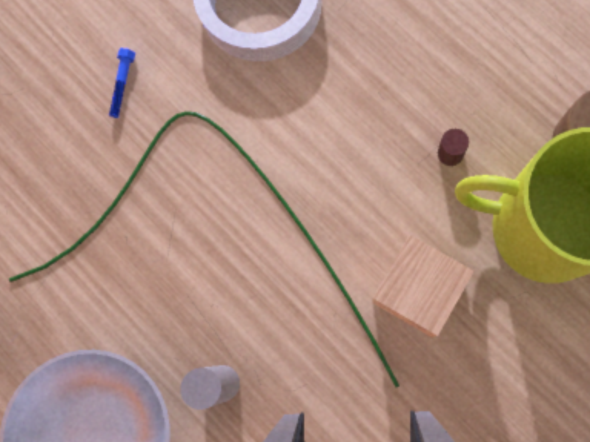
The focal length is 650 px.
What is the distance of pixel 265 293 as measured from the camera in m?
0.502

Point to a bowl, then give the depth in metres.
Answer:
[83,438], 0.494 metres

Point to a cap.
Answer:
(452, 146)

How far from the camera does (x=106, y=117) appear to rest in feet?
1.791

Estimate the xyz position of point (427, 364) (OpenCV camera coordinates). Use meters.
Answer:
(0.100, 0.107, 0.477)

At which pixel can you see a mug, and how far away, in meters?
[573,206], 0.482 meters

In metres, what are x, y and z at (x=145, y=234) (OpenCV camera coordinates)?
(-0.115, 0.011, 0.523)

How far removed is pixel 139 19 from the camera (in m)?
0.560

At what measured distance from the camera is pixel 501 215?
454 millimetres

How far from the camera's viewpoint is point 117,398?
1.630ft

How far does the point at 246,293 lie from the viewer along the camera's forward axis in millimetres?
504

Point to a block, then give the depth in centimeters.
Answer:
(421, 286), 43.8 centimeters

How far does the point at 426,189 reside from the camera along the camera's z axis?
50.3cm

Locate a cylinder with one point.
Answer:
(209,385)

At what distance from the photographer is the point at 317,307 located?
1.625ft
